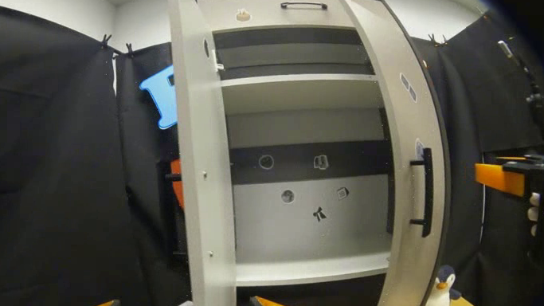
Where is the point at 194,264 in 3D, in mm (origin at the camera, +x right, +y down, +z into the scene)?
(-67, 118, 211)

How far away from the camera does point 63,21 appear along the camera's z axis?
1.002m

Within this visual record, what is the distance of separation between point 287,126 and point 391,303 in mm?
578

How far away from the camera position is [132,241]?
3.197ft

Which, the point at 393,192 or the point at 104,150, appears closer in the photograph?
the point at 393,192

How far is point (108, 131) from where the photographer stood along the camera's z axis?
938mm

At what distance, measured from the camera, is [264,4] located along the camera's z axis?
1.651 feet

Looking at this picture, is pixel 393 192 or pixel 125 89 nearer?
pixel 393 192

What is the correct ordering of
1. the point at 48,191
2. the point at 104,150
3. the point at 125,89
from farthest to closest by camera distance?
the point at 125,89
the point at 104,150
the point at 48,191

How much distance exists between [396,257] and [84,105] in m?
1.153

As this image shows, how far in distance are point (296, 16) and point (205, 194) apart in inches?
19.29

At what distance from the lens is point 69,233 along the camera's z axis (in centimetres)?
64.4

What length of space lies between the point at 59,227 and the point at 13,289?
31.0 centimetres

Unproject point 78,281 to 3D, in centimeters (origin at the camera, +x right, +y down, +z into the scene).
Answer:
(-67.1, 52.2, 62.0)

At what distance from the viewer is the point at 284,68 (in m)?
0.718

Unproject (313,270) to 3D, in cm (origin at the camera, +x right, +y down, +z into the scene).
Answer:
(10.1, 26.3, 47.9)

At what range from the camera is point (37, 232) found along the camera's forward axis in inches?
20.18

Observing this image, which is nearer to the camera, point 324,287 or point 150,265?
point 324,287

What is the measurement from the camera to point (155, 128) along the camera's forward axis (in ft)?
3.454

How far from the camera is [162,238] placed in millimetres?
1022

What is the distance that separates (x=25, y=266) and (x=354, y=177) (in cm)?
105.0

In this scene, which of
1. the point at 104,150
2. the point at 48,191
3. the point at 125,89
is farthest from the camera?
the point at 125,89

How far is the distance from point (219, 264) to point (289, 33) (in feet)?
1.779
